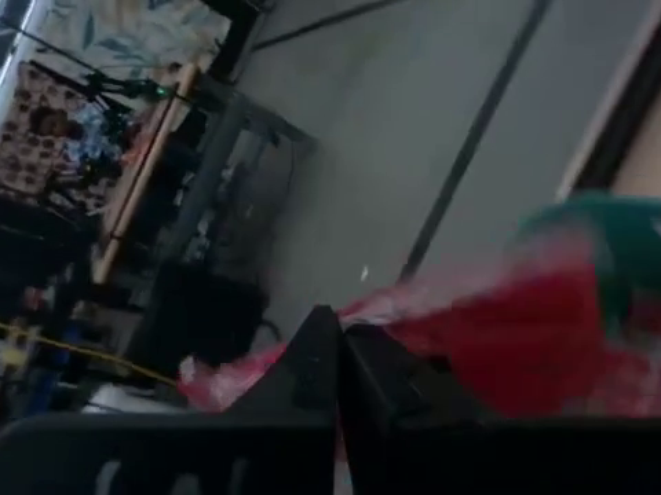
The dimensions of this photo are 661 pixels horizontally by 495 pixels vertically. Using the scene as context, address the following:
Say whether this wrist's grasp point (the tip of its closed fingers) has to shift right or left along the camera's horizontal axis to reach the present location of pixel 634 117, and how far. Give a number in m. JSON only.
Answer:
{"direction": "right", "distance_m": 0.233}

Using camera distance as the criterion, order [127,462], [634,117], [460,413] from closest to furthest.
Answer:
1. [127,462]
2. [460,413]
3. [634,117]

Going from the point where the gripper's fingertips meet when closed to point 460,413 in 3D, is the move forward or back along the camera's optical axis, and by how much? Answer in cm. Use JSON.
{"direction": "back", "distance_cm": 5.0}

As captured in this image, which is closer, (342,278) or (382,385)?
(382,385)

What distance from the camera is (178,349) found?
7.355 ft

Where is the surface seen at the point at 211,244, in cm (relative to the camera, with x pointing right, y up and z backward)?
(-81.0, 2.3, -298.3)

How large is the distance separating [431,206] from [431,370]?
1802mm

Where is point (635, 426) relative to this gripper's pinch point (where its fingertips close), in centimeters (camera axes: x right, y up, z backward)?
(2.1, 0.6, 7.3)

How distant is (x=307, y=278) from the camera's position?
7.594ft

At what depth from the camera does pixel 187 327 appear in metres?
2.27

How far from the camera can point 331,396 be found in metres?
0.06

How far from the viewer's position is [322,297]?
2156 mm

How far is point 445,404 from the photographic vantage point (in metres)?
0.06

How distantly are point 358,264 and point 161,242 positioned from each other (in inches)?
49.26

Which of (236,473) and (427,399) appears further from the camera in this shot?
(427,399)

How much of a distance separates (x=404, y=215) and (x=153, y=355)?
55.03 inches

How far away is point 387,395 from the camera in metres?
0.07

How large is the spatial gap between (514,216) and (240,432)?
63.53 inches

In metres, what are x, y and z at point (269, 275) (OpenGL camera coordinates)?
(-0.368, -0.169, -2.648)

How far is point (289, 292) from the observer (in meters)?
2.40

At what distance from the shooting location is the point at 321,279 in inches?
87.47

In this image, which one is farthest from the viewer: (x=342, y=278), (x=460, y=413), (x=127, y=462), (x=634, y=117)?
(x=342, y=278)

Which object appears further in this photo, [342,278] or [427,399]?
[342,278]

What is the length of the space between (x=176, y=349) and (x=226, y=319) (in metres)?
0.30

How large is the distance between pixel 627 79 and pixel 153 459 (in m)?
0.45

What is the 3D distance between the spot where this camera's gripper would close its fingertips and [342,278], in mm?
1992

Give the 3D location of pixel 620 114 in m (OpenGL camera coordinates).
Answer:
(0.230, 0.106, -0.368)
